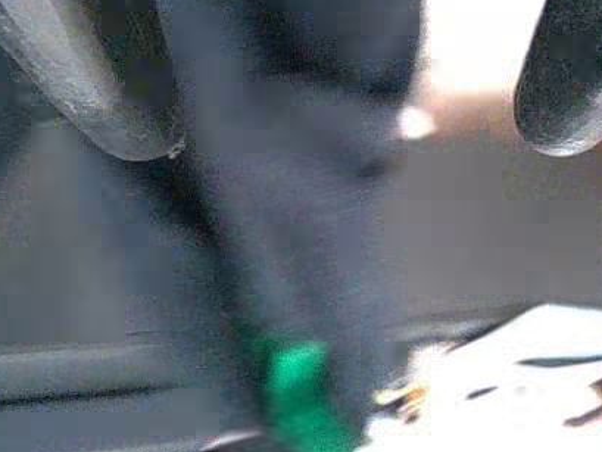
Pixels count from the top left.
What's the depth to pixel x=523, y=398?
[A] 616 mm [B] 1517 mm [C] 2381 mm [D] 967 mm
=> D
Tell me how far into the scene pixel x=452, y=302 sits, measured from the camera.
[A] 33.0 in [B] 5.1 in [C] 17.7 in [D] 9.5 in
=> A
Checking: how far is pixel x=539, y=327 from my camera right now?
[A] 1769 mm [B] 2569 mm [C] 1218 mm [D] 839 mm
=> D
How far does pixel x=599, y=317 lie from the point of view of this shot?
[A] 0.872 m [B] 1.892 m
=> A
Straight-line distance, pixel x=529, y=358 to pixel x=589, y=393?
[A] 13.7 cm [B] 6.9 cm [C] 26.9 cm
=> C
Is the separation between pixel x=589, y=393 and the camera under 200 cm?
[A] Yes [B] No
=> A
